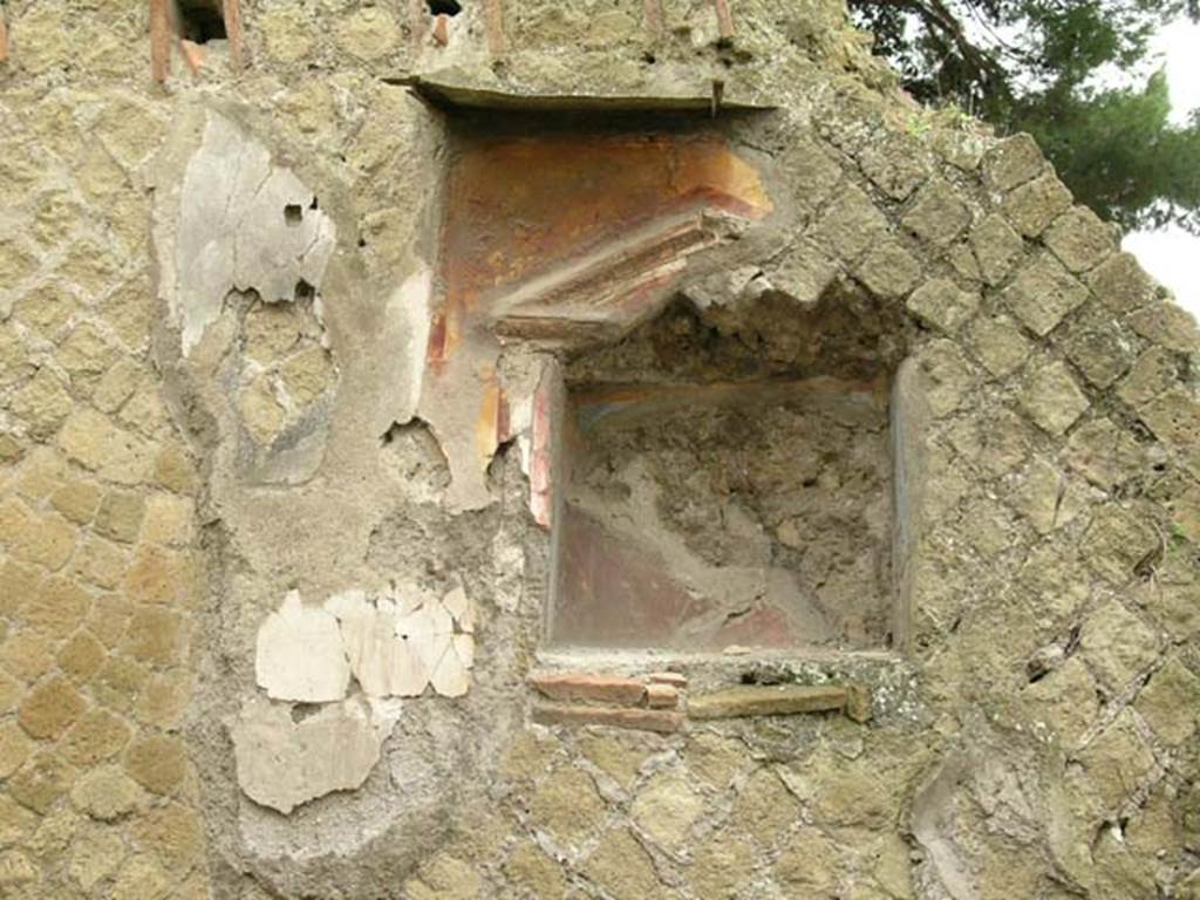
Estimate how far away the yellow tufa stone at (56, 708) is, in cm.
302.9
